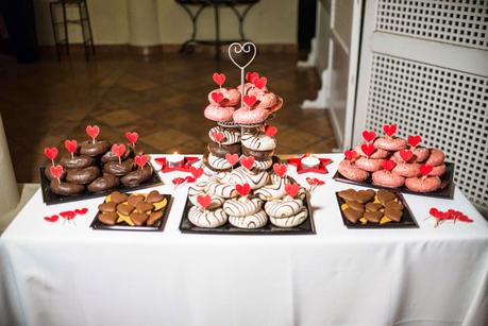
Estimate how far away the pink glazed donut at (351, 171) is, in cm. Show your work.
Edge pixels: (340, 162), (366, 179)
Actual span ≈ 10.5 cm
Span in pixels = sqrt((366 - 340)^2 + (179 - 162)^2) = 31 px
Focal length ≈ 490 px
Depth = focal length * actual span / span in pixels = 490 * 10.5 / 31 = 166.0 cm
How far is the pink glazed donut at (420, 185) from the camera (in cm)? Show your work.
Edge pixels: (404, 184), (441, 184)
Actual span ≈ 11.6 cm
Span in pixels = 441 - 404 = 37 px
Depth = focal length * actual span / span in pixels = 490 * 11.6 / 37 = 153.6 cm
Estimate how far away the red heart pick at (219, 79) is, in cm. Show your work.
Edge pixels: (220, 72), (220, 87)
Actual span ≈ 4.9 cm
Span in pixels = 87 - 72 = 15 px
Depth = focal length * actual span / span in pixels = 490 * 4.9 / 15 = 160.1 cm
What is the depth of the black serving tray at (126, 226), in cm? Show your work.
Edge pixels: (90, 226), (172, 205)
Actual span ≈ 24.0 cm
Span in pixels = sqrt((172 - 90)^2 + (226 - 205)^2) = 85 px
Depth = focal length * actual span / span in pixels = 490 * 24.0 / 85 = 138.4 cm
